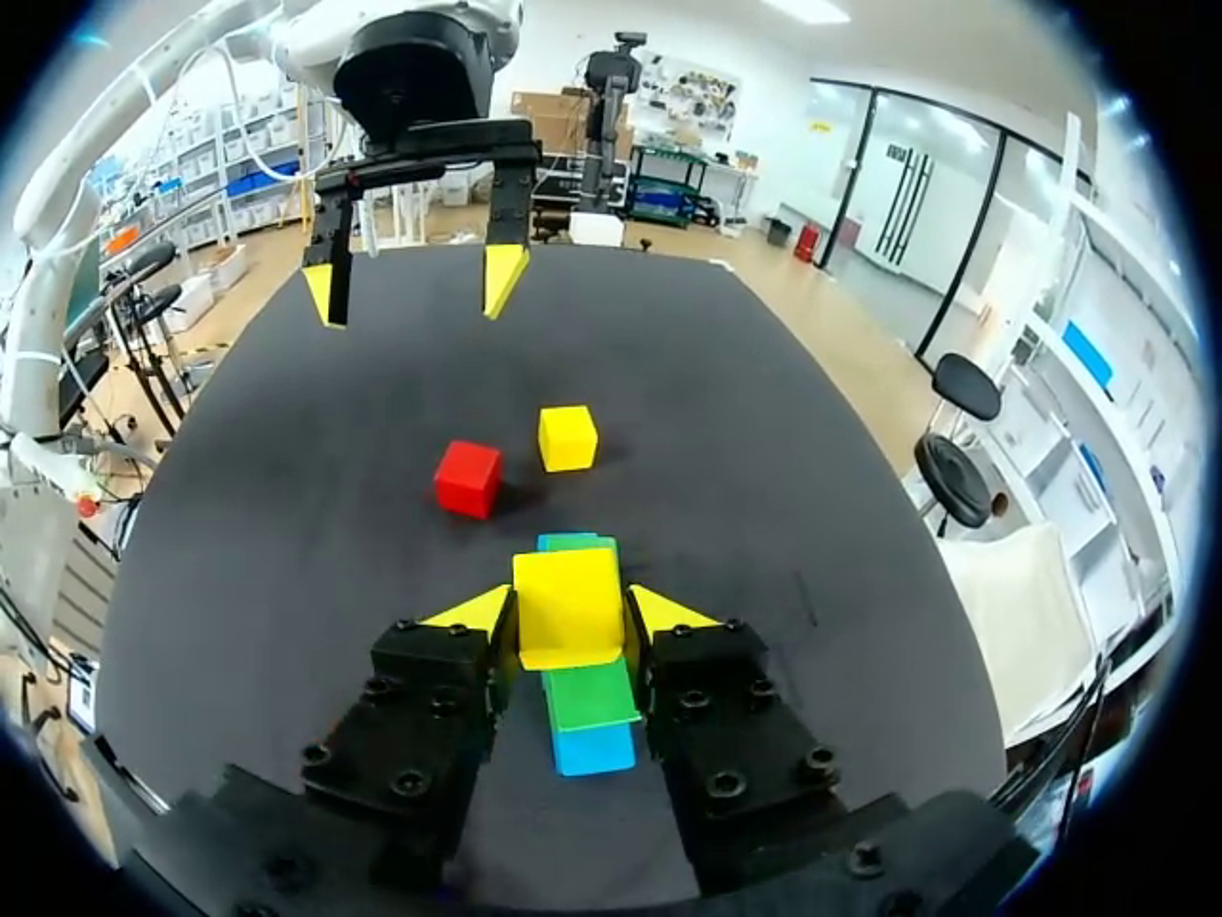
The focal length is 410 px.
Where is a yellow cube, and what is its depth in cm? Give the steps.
Pixel: (566, 428)
Opposite edges: (566, 408), (570, 471)
Size in pixels = √((570 - 566)² + (471 - 408)²) = 63 px
Actual size ≈ 4.0 cm
Depth = focal length · actual size / size in pixels = 410 · 4.0 / 63 = 26.0 cm
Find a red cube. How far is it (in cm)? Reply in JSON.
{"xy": [468, 476], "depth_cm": 21.3}
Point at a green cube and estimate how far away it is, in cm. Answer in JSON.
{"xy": [587, 698], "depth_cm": 11.7}
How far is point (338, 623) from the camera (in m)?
0.168
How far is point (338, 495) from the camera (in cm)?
22.0
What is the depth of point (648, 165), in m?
3.148
